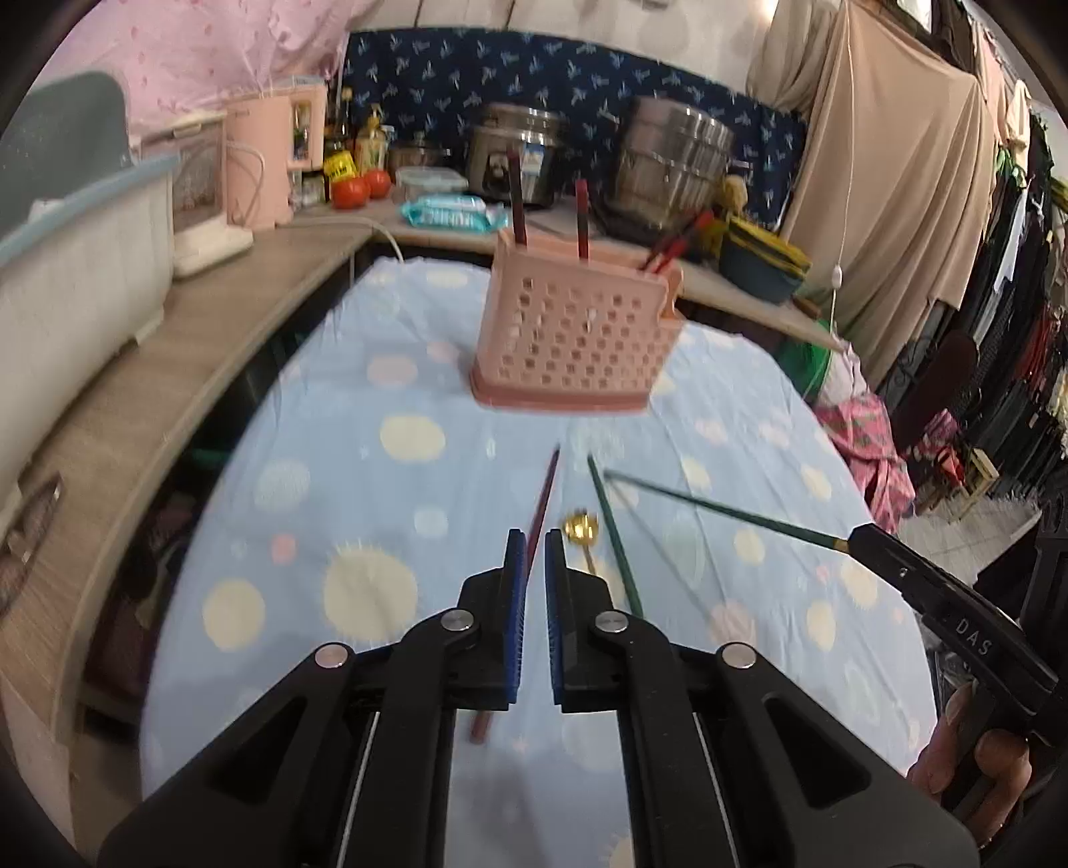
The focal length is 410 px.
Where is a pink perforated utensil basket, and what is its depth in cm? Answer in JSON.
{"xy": [573, 336], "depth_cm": 33.3}
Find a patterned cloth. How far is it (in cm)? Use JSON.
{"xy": [439, 95], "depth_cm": 87.1}
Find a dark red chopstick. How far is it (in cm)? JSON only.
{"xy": [520, 239], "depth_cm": 27.0}
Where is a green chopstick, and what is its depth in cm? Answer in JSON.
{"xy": [606, 507], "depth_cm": 31.3}
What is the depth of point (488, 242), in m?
0.657
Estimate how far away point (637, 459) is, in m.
0.361
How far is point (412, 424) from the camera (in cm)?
32.9
